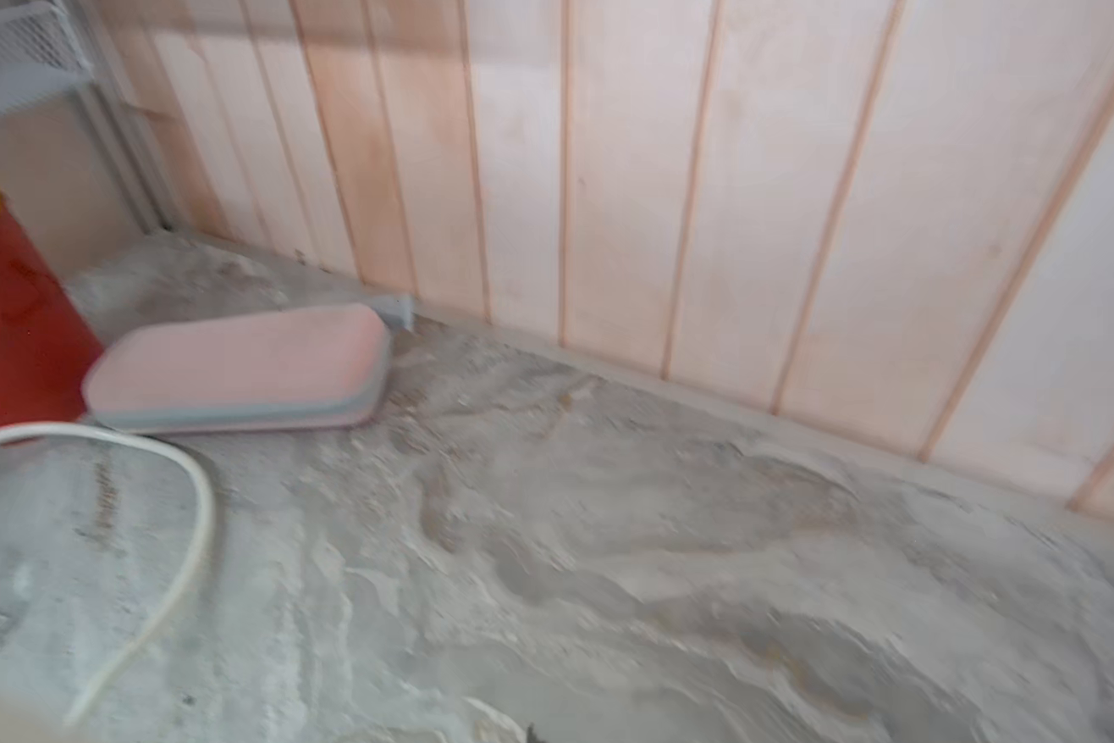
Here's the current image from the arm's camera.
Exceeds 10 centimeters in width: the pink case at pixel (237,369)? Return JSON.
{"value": false}
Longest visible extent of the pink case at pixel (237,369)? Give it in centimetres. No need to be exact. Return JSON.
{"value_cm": 18}
